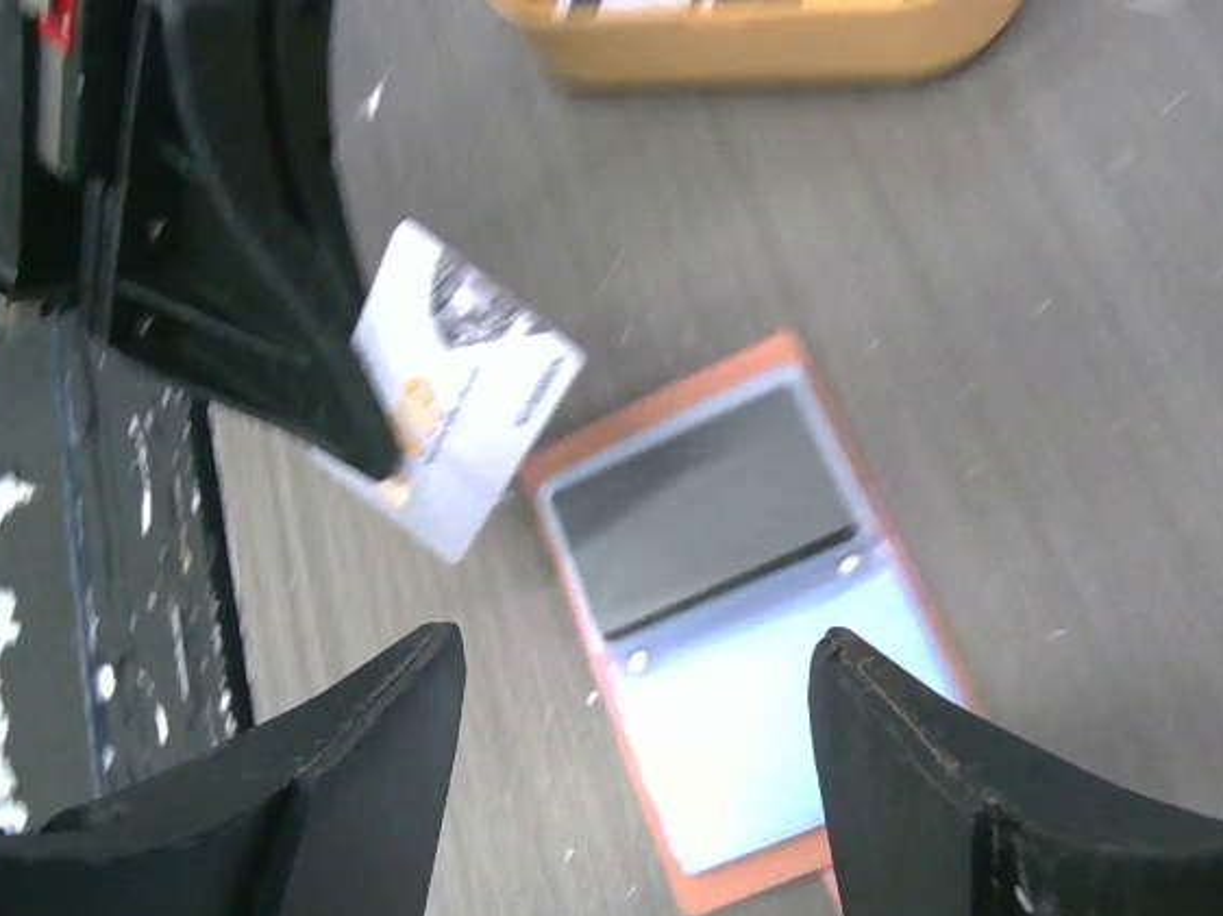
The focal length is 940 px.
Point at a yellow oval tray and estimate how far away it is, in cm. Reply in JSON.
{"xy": [751, 42], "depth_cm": 31.2}
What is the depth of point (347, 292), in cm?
23.8
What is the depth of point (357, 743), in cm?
9.7
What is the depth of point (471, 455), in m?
0.245
